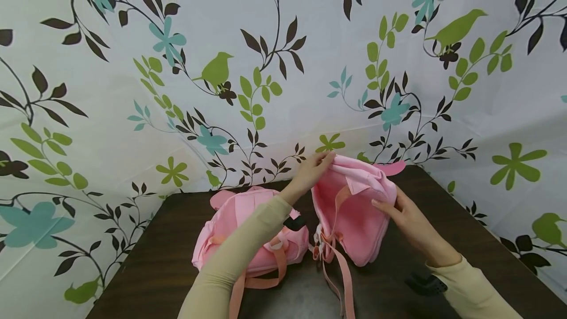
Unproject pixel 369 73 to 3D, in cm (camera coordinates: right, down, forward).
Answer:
(21.1, -24.2, 51.5)

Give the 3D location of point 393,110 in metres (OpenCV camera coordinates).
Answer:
(0.322, -0.164, 0.609)

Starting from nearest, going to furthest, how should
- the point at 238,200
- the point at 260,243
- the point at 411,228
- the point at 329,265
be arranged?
the point at 411,228 < the point at 260,243 < the point at 329,265 < the point at 238,200

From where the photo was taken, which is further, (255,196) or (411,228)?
(255,196)

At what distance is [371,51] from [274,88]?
0.25m

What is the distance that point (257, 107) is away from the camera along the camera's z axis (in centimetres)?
53.8

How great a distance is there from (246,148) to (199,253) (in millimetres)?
335

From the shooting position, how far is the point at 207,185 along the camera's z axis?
0.79 meters

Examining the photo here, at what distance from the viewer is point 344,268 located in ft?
1.19

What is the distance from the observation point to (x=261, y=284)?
1.552 ft

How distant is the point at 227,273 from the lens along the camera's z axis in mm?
339

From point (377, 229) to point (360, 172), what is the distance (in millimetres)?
134

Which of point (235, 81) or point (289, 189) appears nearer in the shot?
point (289, 189)

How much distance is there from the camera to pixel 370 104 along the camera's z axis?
57.5 cm

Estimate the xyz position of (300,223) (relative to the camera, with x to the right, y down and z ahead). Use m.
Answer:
(0.031, 0.155, 0.446)

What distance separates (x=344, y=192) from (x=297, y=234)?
0.632 ft

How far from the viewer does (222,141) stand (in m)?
0.62

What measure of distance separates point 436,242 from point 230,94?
0.54 m

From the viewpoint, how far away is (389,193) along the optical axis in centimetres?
37.1

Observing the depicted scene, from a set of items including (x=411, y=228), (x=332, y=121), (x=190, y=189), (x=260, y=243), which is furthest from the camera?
(x=190, y=189)

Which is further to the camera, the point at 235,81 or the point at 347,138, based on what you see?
the point at 347,138

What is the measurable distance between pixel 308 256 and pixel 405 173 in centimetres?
50.1

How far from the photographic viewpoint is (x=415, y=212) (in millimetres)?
355
